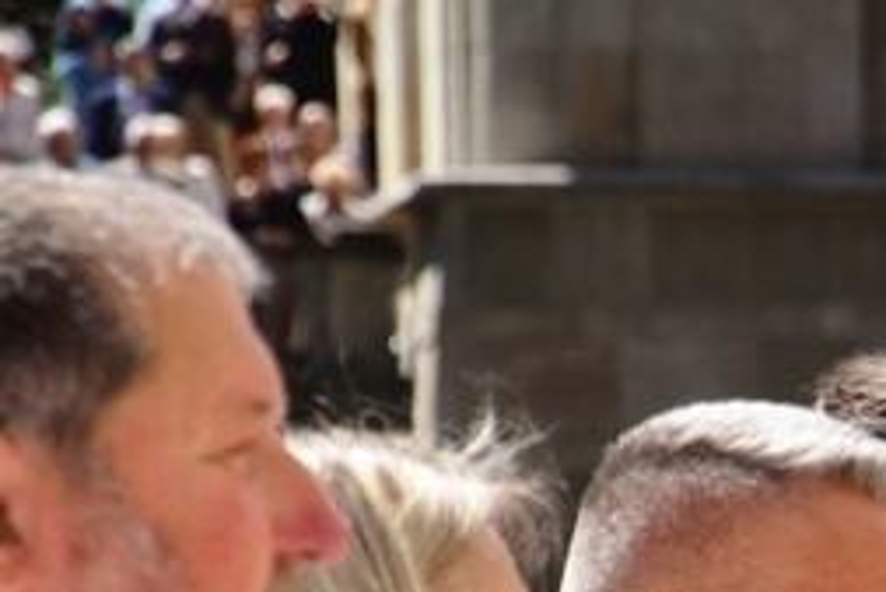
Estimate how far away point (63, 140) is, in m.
39.099
